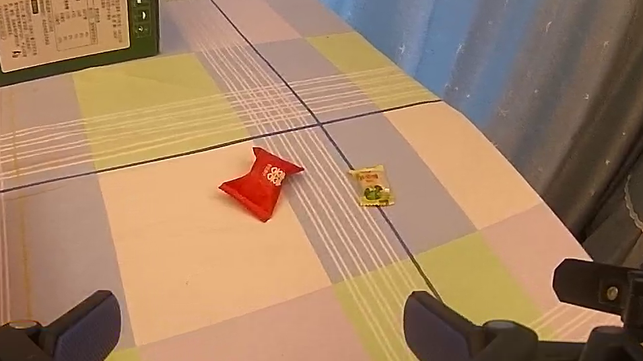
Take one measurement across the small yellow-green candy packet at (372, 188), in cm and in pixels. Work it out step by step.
Actual size ~ 3.7 cm
Endpoints: (366, 167), (378, 207)
Size in the image = sqrt((378 - 366)**2 + (207 - 167)**2) = 42 px
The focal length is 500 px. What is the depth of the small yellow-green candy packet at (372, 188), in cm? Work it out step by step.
Depth = focal length * actual size / size in the image = 500 * 3.7 / 42 = 44.0 cm
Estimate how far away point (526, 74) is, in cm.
106.4
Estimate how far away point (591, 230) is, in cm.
130.2
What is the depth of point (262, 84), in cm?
54.6
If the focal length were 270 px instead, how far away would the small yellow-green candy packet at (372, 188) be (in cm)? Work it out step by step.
Depth = focal length * actual size / size in the image = 270 * 3.7 / 42 = 23.8 cm
